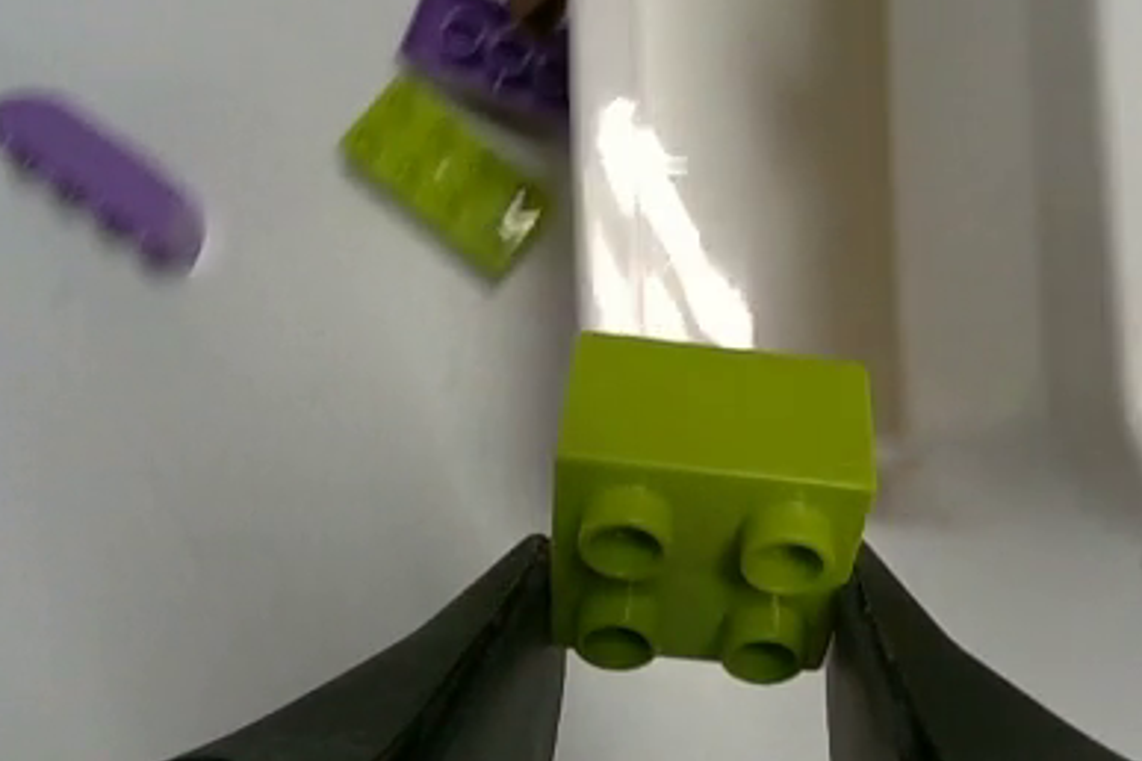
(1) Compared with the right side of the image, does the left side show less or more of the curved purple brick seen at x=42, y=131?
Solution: more
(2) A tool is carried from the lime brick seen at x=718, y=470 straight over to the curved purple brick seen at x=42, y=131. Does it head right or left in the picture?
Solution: left
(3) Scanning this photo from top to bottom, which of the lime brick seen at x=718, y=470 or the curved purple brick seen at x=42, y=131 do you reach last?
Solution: the lime brick
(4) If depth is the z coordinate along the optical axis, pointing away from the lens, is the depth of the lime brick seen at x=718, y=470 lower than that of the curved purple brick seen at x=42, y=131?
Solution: yes
